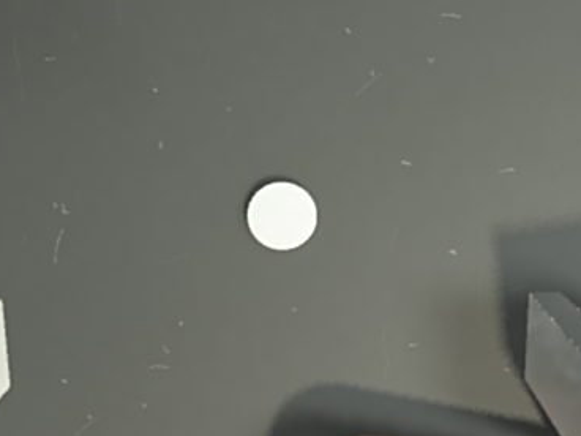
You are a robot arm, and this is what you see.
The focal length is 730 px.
1. Checking: how far is the coin near (281, 215) from my camera right now? In inches, please.
10.0 inches
2. Checking: how far is the spot at pixel (360, 142) from my camera right now? In inches, please.
9.8 inches
3. Checking: how far is the spot at pixel (434, 43) from my camera right now? In inches, please.
9.5 inches
4. Checking: how far is the spot at pixel (74, 127) from my camera right now? In inches, please.
9.9 inches
5. Checking: how far is the spot at pixel (393, 122) from my camera right now? In inches, please.
9.7 inches
6. Checking: how far is the spot at pixel (490, 172) from my camera right now? In inches, please.
9.8 inches
